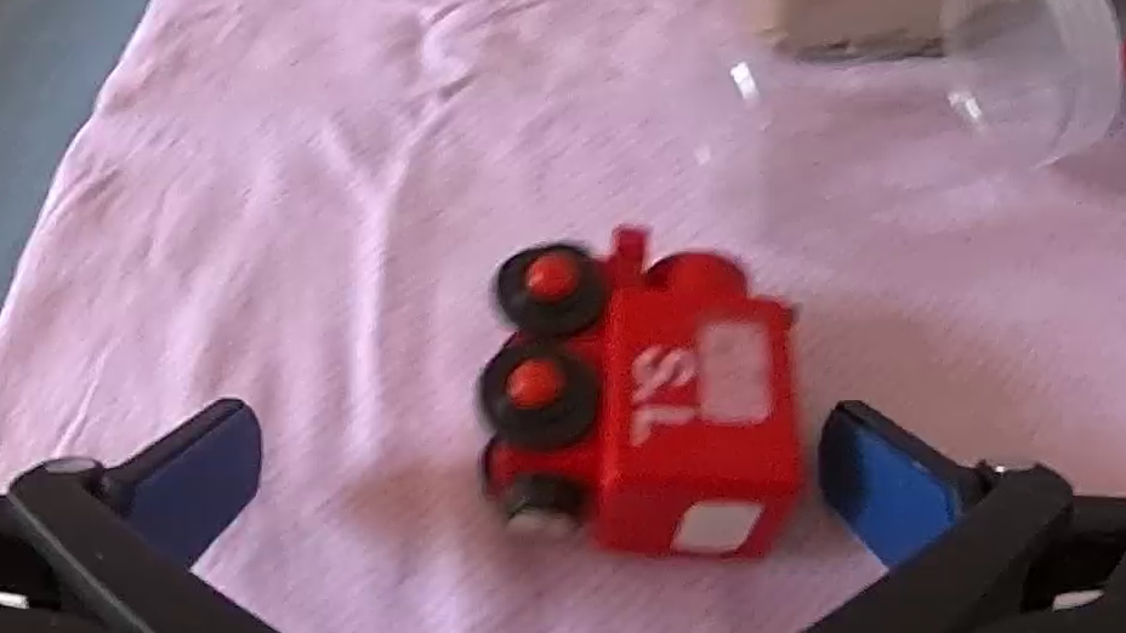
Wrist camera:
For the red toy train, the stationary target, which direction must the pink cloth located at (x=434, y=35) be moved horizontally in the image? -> Right
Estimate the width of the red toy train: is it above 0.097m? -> No
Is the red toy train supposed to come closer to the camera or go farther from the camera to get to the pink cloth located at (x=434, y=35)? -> Farther
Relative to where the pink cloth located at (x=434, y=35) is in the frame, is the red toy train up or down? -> Down
